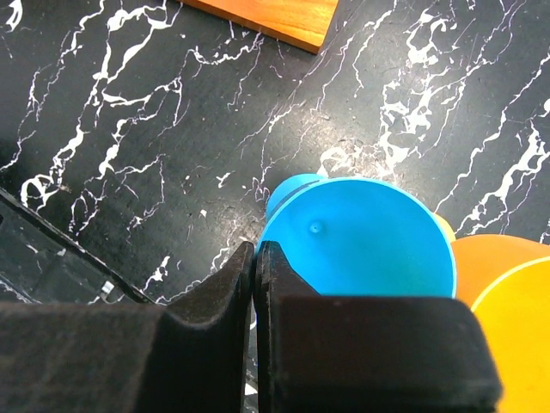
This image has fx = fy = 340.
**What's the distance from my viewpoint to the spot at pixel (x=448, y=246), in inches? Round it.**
5 in

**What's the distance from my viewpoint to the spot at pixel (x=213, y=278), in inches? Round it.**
4 in

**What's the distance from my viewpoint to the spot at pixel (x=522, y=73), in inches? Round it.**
11 in

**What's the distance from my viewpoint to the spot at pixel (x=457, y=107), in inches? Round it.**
11 in

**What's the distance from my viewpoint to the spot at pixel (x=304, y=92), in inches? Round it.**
11 in

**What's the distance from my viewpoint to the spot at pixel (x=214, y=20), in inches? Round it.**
11 in

